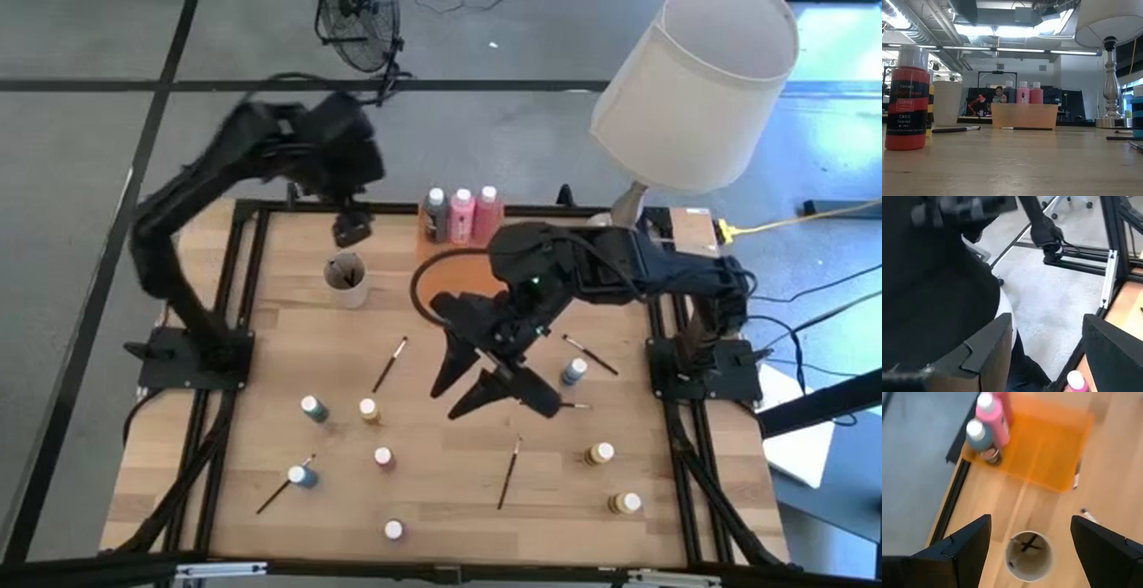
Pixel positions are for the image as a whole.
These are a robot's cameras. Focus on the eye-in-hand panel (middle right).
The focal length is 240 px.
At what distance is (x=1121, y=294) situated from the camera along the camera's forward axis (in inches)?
24.83

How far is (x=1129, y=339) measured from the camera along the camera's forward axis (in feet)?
0.251

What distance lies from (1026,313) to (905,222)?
1525 millimetres

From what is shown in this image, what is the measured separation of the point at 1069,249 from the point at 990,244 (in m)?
2.141

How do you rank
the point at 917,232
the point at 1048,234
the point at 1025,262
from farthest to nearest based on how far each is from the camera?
1. the point at 1025,262
2. the point at 1048,234
3. the point at 917,232

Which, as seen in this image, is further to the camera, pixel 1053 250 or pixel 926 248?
pixel 1053 250

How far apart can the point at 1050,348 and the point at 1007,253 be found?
1.324 meters

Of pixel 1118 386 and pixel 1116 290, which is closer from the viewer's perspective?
pixel 1118 386

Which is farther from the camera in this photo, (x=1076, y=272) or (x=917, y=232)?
(x=1076, y=272)

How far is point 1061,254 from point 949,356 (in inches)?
30.52

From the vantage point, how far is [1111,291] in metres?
0.619

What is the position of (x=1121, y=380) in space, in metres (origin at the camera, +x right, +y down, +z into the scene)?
(0.033, 0.026, 0.071)

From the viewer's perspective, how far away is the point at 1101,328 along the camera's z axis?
8.6 centimetres

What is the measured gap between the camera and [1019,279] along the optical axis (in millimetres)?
2214

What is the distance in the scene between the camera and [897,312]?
43.2cm

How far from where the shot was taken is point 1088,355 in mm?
97

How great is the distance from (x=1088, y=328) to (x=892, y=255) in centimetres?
39.4

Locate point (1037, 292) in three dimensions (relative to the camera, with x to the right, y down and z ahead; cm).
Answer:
(21.1, -1.4, 198.7)

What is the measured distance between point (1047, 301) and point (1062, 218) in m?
1.219

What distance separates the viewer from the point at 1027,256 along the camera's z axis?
2393 millimetres

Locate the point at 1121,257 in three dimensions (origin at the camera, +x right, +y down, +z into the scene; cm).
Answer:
(28.1, -9.6, 59.9)

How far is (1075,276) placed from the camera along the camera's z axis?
1925mm

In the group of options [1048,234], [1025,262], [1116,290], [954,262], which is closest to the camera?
[954,262]
